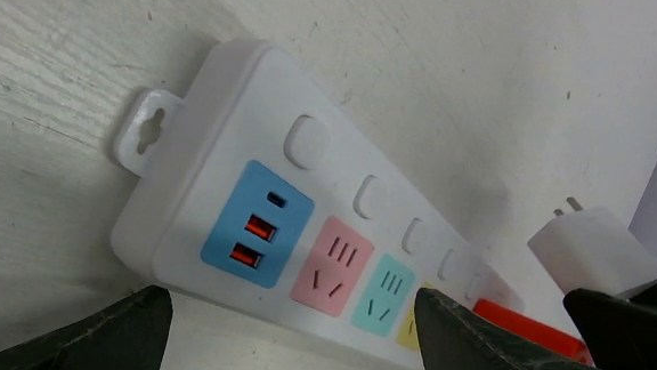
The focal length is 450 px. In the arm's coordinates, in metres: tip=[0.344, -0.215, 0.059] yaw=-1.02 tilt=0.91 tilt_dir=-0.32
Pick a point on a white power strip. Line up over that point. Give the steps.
White power strip: at (266, 209)
Where the gripper would land: (278, 291)
Offset right in the image ≈ -0.005 m
Offset up in the image ≈ 0.030 m
Image right, in the arm's axes = (cos(yaw), sin(yaw)) = (cos(-1.02), sin(-1.02)) = (0.523, -0.852)
Image up, in the arm's axes = (-sin(yaw), cos(yaw)) = (0.852, 0.523)
Move = offset right × image right + offset up × image up = -0.005 × (0.523, -0.852) + 0.030 × (0.852, 0.523) = (0.023, 0.020) m
New position = tip + move = (0.344, -0.215) + (0.023, 0.020) = (0.367, -0.195) m
Length of the move = √(0.023² + 0.020²) = 0.030 m
Lined up before moving (within 0.02 m)? 0.030 ≥ 0.02, so no
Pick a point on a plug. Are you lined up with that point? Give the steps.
Plug: at (583, 248)
Where the gripper would land: (278, 291)
Offset right in the image ≈ 0.196 m
Offset up in the image ≈ -0.022 m, ignoring height (the point only appears above the landing spot because of the viewpoint)
Image right, in the arm's axes = (cos(yaw), sin(yaw)) = (cos(-1.02), sin(-1.02)) = (0.523, -0.852)
Image up, in the arm's axes = (-sin(yaw), cos(yaw)) = (0.852, 0.523)
Move = offset right × image right + offset up × image up = 0.196 × (0.523, -0.852) + (-0.022) × (0.852, 0.523) = (0.084, -0.178) m
New position = tip + move = (0.344, -0.215) + (0.084, -0.178) = (0.428, -0.393) m
Length of the move = √(0.084² + (-0.178)²) = 0.197 m
Lined up (within 0.02 m)? 0.197 ≥ 0.02, so no
